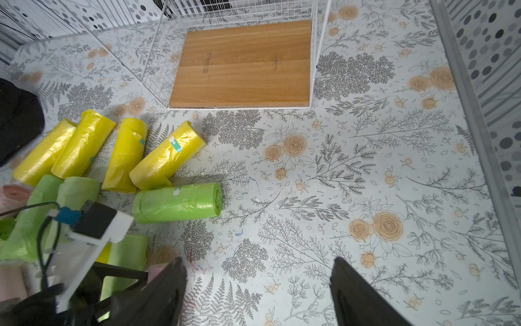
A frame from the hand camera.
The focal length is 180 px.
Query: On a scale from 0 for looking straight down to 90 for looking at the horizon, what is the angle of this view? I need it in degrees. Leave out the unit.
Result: 19
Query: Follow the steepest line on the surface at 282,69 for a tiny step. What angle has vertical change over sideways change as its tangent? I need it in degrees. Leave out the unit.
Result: 1
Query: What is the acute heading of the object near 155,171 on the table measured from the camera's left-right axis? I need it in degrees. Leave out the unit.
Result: 44
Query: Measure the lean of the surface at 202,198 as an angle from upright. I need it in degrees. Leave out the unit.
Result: 87
